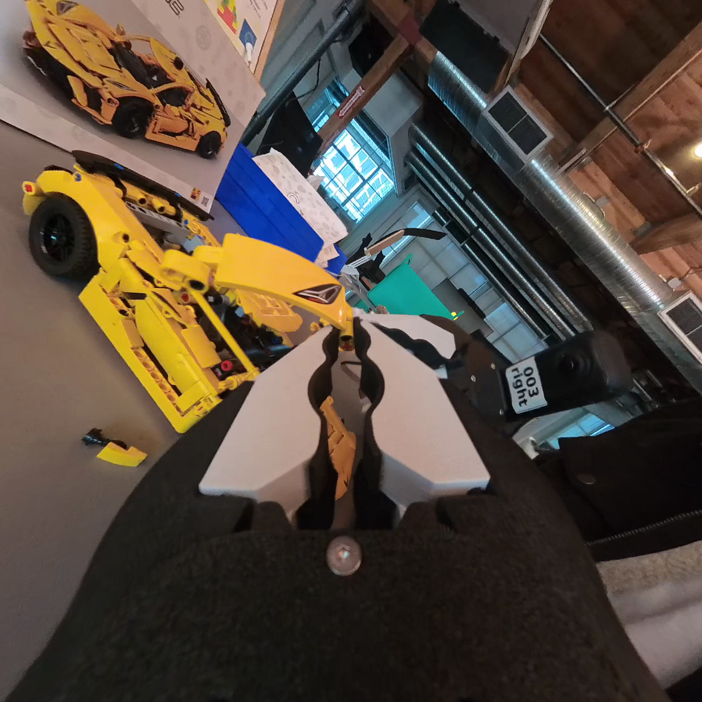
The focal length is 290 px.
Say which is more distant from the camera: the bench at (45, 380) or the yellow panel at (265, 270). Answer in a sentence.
The bench is deeper.

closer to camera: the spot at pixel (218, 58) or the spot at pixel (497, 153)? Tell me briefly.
Looks like the spot at pixel (218, 58).

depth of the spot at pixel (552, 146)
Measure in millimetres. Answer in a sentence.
That's 3440 mm.

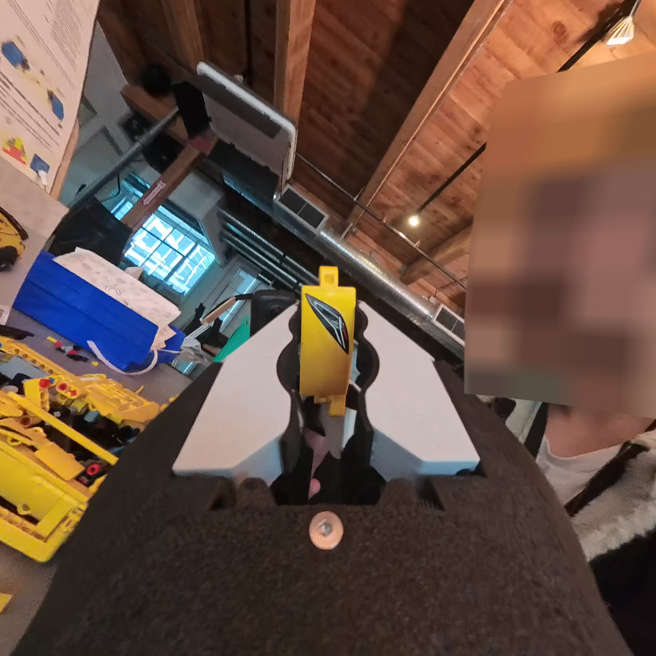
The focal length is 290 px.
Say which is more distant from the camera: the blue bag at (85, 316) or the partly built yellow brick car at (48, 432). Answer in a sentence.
The blue bag is deeper.

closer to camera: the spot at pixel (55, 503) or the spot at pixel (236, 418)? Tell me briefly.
Looks like the spot at pixel (236, 418).

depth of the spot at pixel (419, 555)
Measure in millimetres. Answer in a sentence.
That's 46 mm.

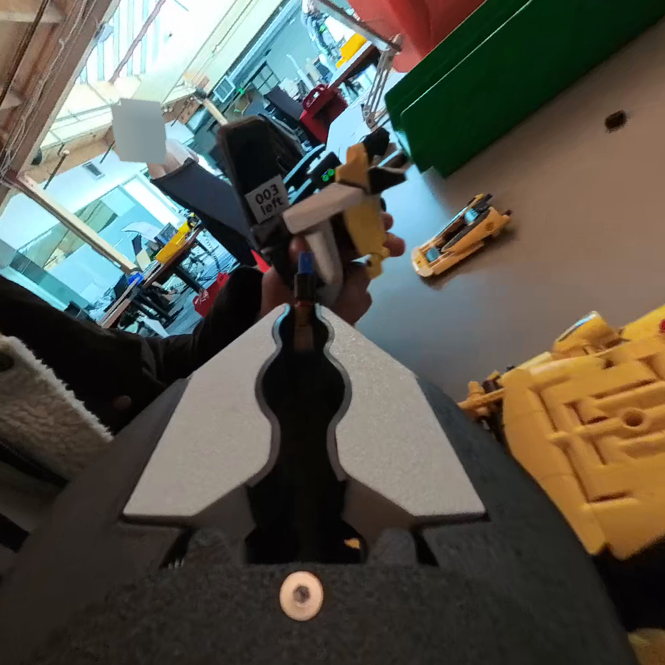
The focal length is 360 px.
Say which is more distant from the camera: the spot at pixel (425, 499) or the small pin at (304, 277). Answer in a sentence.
The small pin at (304, 277) is deeper.

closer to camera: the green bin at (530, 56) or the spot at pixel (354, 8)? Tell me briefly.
Looks like the green bin at (530, 56).

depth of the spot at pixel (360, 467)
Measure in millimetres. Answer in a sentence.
That's 71 mm.

